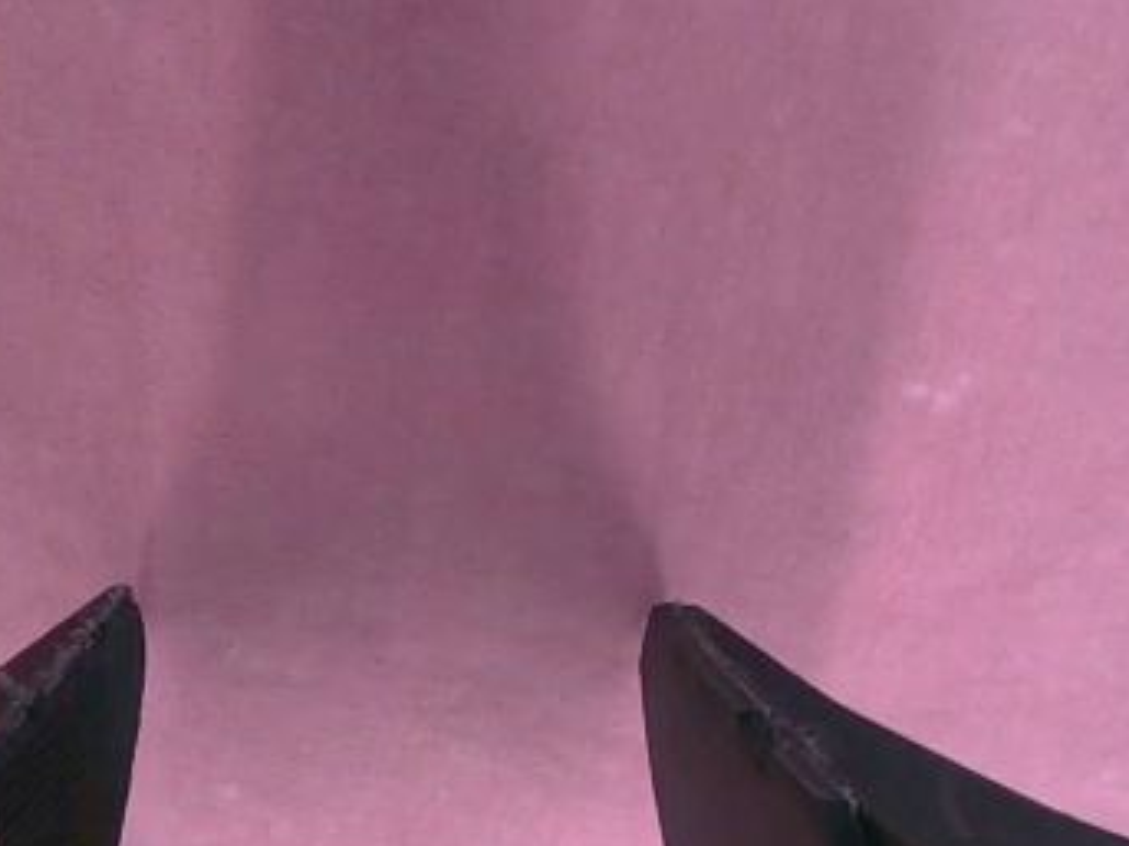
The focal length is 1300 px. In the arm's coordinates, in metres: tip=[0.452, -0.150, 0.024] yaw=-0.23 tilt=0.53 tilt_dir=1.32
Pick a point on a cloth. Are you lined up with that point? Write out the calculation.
Cloth: pixel (416, 176)
Where the gripper would land: (401, 599)
Offset right in the image ≈ 0.001 m
Offset up in the image ≈ 0.051 m
Image right, in the arm's axes = (cos(yaw), sin(yaw)) = (cos(-0.23), sin(-0.23)) = (0.974, -0.228)
Image up, in the arm's axes = (-sin(yaw), cos(yaw)) = (0.228, 0.974)
Move = offset right · image right + offset up · image up = 0.001 · (0.974, -0.228) + 0.051 · (0.228, 0.974) = (0.013, 0.049) m
New position = tip + move = (0.452, -0.150) + (0.013, 0.049) = (0.465, -0.101) m
Length of the move = √(0.013² + 0.049²) = 0.051 m
Lined up (within 0.02 m)? 0.051 ≥ 0.02, so no
